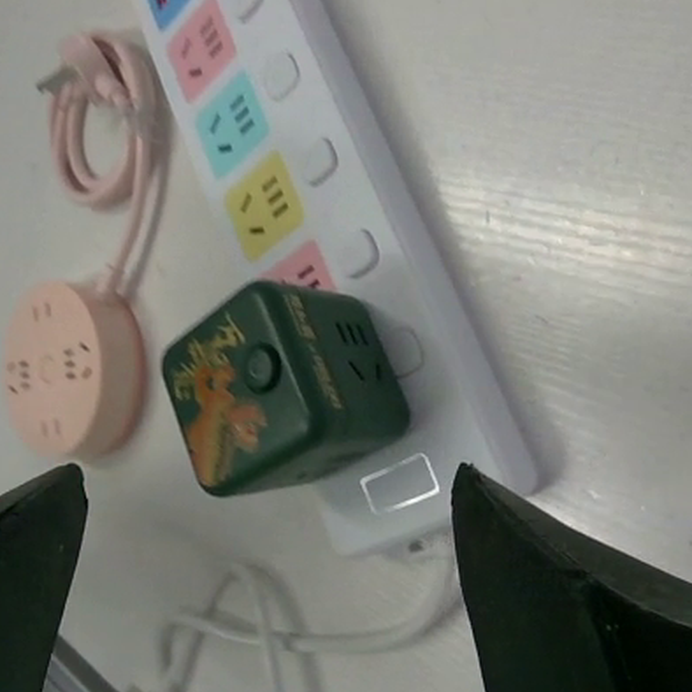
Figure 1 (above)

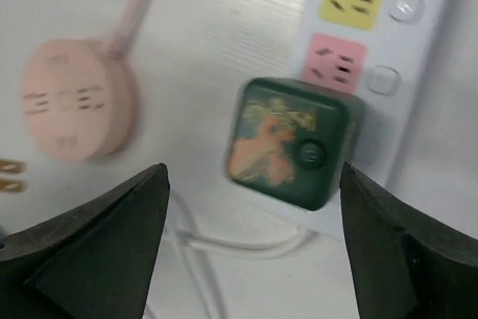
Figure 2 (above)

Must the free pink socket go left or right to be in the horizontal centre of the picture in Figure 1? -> right
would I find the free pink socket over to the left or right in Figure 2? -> right
